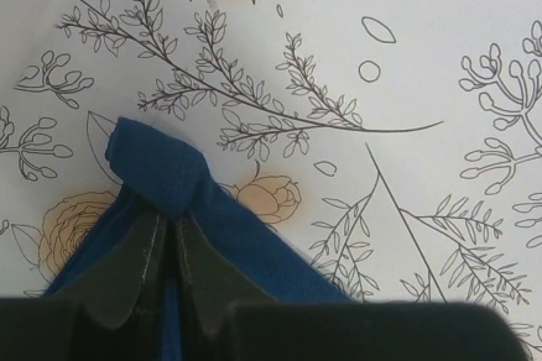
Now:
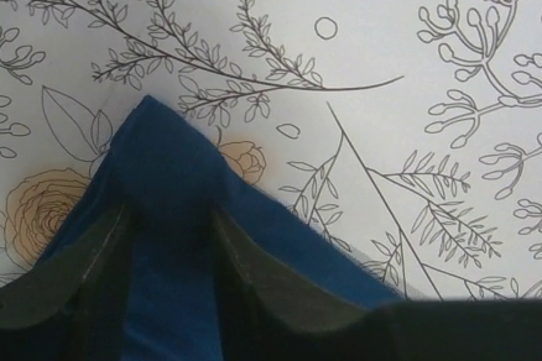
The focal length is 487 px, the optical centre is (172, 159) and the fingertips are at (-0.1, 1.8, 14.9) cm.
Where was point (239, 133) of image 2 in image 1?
[277, 168]
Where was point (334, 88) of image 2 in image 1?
[373, 129]
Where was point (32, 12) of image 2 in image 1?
[85, 40]
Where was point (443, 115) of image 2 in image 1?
[479, 162]
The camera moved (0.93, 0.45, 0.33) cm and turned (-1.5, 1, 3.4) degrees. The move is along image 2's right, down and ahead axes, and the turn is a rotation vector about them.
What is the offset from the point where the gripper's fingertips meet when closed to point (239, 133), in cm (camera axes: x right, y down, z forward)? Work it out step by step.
Same point in image 1: (277, 168)
Lens distortion: small
Without the rotation = (277, 168) rotated by (1.5, -1, -3.4) degrees = (268, 149)
Disparity in x = 268 - 239 = 29 px
Pixels from centre = 268 - 172 = 96 px
Depth = (focal length * move right - pixels from centre * move ahead) / disparity = (487 * 0.93 - 96 * 0.33) / 29 = (452.91 - 31.68) / 29 = 421.23 / 29 = 14.5 cm
Right of the camera = (x - centre x) * depth / focal length = (239 - 172) * 14.5 / 487 = 2.0 cm
Down from the camera = (y - centre y) * depth / focal length = (133 - 159) * 14.5 / 487 = -0.8 cm
Offset = (right, down, depth) - fingertips = (2.0, -0.8, 14.5) - (-0.1, 1.8, 14.9) = (2.1, -2.6, -0.4) cm
Between the fingers? no
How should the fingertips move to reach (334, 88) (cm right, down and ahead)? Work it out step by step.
Same point in image 1: (373, 129)
Lens distortion: small
Without the rotation = (373, 129) rotated by (1.5, -1, -3.4) degrees = (361, 105)
Disparity in x = 361 - 334 = 27 px
Pixels from centre = 361 - 172 = 189 px
Depth = (focal length * move right - pixels from centre * move ahead) / disparity = (487 * 0.93 - 189 * 0.33) / 27 = (452.91 - 62.37) / 27 = 390.54 / 27 = 14.5 cm
Right of the camera = (x - centre x) * depth / focal length = (334 - 172) * 14.5 / 487 = 4.8 cm
Down from the camera = (y - centre y) * depth / focal length = (88 - 159) * 14.5 / 487 = -2.1 cm
Offset = (right, down, depth) - fingertips = (4.8, -2.1, 14.5) - (-0.1, 1.8, 14.9) = (4.9, -3.9, -0.4) cm
Between the fingers? no
